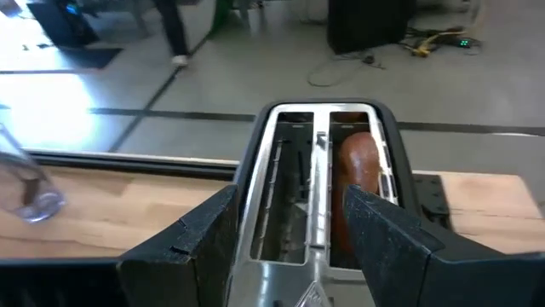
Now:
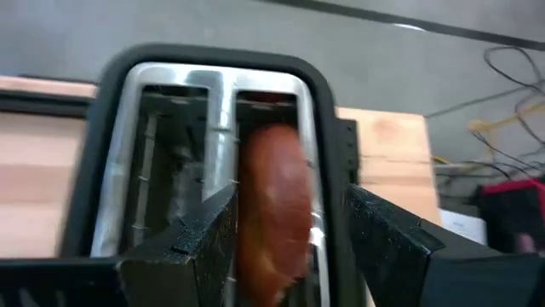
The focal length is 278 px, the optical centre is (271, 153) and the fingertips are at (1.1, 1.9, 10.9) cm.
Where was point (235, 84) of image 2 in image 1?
[330, 109]
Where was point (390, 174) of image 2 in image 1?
[490, 227]
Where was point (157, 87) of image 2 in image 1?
[285, 113]
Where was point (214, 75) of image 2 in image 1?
[317, 106]
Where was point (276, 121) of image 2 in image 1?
[357, 131]
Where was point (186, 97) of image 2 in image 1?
[301, 123]
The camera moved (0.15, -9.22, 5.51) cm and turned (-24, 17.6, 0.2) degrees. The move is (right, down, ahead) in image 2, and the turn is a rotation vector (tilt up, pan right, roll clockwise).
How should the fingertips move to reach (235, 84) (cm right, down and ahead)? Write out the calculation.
In image 1: (330, 109)
Lens distortion: small
With the camera's turn undone = (330, 109) rotated by (24, -17.6, -0.2) degrees = (245, -26)
Parallax in y = -26 - 84 = -110 px
Pixels from centre = -26 - 153 = -179 px
Depth = (focal length * move down - pixels from centre * move ahead) / parallax = (278 * (-9.22) - (-179) * 5.51) / (-110) = (-2563.16 - (-986.29)) / (-110) = -1576.87 / (-110) = 14.3 cm
Right of the camera = (x - centre x) * depth / focal length = (235 - 271) * 14.3 / 278 = -1.9 cm
Down from the camera = (y - centre y) * depth / focal length = (84 - 153) * 14.3 / 278 = -3.5 cm
Offset = (right, down, depth) - fingertips = (-1.9, -3.5, 14.3) - (1.1, 1.9, 10.9) = (-3.0, -5.4, 3.4) cm
Is that point where the fingertips would close? no
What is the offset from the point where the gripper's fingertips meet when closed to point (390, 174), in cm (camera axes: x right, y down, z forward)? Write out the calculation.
In image 1: (490, 227)
Lens distortion: small
With the camera's turn undone = (490, 227) rotated by (24, -17.6, -0.2) degrees = (373, 105)
Parallax in y = 105 - 174 = -69 px
Pixels from centre = 105 - 153 = -48 px
Depth = (focal length * move down - pixels from centre * move ahead) / parallax = (278 * (-9.22) - (-48) * 5.51) / (-69) = (-2563.16 - (-264.48)) / (-69) = -2298.68 / (-69) = 33.3 cm
Right of the camera = (x - centre x) * depth / focal length = (390 - 271) * 33.3 / 278 = 14.3 cm
Down from the camera = (y - centre y) * depth / focal length = (174 - 153) * 33.3 / 278 = 2.5 cm
Offset = (right, down, depth) - fingertips = (14.3, 2.5, 33.3) - (1.1, 1.9, 10.9) = (13.2, 0.6, 22.4) cm
Is that point where the fingertips would close? no
